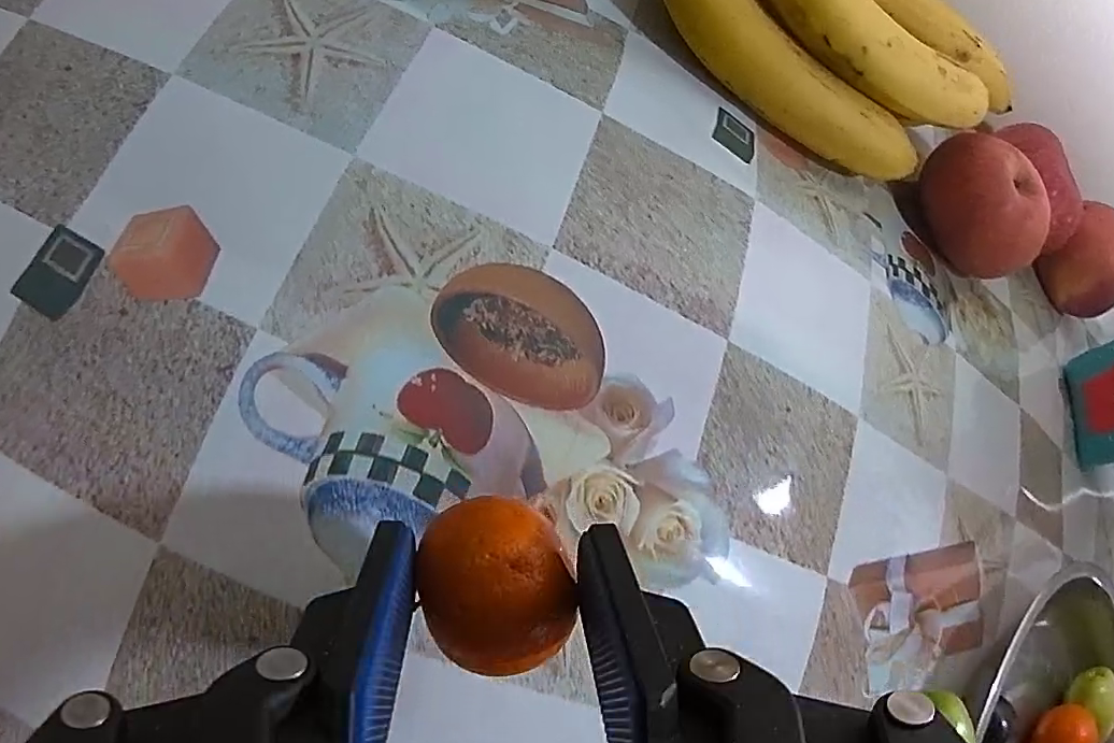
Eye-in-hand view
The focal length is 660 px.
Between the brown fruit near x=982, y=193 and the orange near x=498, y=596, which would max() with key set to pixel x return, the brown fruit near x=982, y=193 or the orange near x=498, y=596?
the brown fruit
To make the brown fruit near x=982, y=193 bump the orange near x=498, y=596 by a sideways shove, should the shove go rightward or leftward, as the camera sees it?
leftward
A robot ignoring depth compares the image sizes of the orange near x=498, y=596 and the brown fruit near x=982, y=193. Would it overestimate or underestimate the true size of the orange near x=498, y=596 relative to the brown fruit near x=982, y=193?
overestimate
